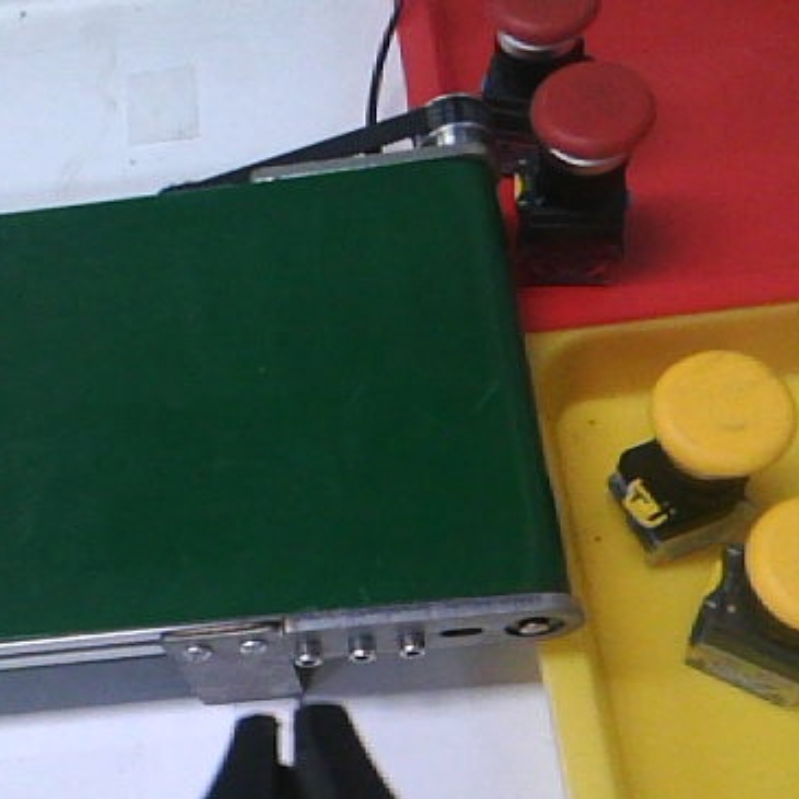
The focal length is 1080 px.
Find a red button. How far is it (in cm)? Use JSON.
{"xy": [592, 110], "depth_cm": 33.4}
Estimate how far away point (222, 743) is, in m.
0.350
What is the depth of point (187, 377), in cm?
32.3
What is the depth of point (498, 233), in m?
0.337
